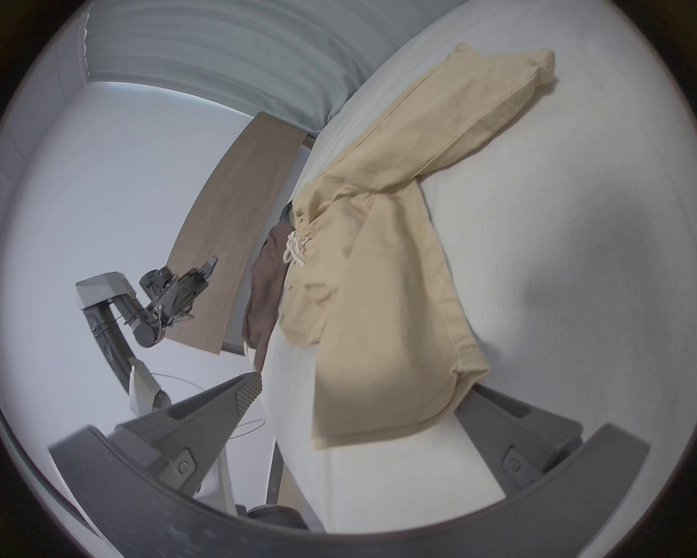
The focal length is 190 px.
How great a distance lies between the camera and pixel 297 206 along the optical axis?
1.256 ft

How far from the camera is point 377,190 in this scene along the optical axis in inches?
7.63

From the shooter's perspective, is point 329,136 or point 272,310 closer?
point 272,310

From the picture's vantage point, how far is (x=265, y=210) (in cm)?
96.7

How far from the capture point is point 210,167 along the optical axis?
0.864m

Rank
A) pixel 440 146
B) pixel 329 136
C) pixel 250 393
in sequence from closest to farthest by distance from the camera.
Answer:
pixel 250 393 → pixel 440 146 → pixel 329 136

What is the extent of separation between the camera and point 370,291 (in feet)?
0.378

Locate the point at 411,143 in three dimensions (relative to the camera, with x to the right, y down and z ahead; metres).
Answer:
(0.057, -0.120, 0.140)

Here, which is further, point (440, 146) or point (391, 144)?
point (391, 144)

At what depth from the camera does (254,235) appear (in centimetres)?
92.7

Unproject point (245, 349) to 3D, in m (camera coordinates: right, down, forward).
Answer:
(-0.443, 0.305, 0.734)

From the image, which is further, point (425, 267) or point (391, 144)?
point (391, 144)

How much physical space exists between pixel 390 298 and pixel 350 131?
0.540 meters

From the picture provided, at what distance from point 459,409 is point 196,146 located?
1.516 metres

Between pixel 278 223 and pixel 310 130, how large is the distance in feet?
3.349

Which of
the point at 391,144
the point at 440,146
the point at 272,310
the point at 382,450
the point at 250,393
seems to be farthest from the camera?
the point at 272,310

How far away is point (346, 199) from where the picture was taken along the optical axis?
0.733 ft

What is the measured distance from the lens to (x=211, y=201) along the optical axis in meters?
0.828

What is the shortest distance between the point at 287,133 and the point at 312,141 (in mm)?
190

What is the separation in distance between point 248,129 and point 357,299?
56.66 inches

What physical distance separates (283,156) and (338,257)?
4.039ft

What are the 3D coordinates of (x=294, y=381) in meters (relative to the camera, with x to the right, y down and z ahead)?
(-0.078, 0.151, 0.252)

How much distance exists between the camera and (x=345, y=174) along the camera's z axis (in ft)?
0.683
